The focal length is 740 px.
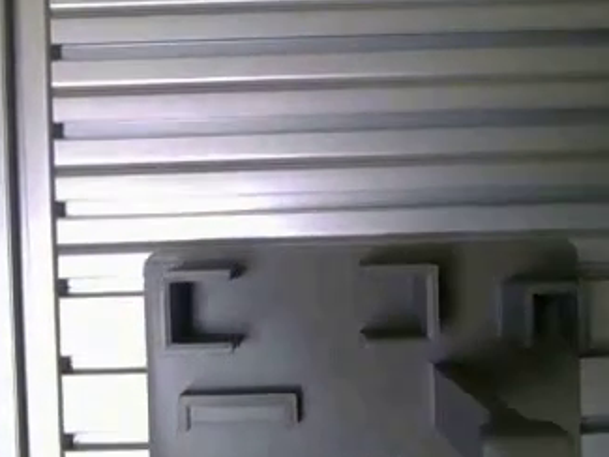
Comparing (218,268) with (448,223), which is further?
(448,223)

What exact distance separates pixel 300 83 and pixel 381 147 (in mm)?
52

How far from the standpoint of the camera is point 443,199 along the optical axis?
376mm

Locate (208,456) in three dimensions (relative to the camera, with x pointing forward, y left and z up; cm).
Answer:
(36.2, 4.8, -11.3)

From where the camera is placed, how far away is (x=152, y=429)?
0.363 meters

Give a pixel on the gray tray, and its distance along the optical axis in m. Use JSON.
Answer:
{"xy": [317, 336], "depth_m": 0.366}

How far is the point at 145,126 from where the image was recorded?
0.379 m

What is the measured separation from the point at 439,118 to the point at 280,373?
151 mm

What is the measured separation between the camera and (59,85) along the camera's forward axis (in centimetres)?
37.7

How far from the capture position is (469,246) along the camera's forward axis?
0.370 metres

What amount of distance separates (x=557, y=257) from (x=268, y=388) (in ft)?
0.520

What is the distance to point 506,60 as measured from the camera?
37.8 cm

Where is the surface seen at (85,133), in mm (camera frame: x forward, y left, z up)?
(379, 112, 48)

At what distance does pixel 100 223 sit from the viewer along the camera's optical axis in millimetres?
375

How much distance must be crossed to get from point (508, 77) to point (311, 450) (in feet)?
0.694

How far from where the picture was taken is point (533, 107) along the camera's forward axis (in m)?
0.377

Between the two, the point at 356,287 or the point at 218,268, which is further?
the point at 356,287
